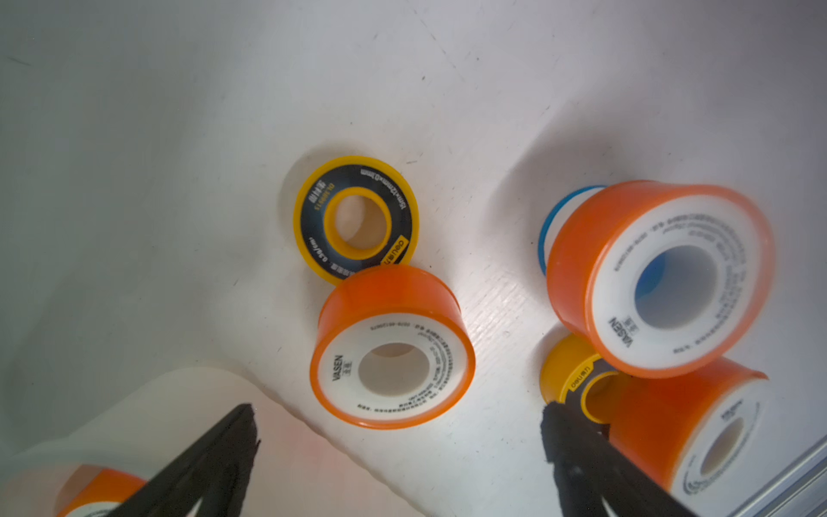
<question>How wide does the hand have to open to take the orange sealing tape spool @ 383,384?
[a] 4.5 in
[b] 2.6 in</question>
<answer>[b]</answer>
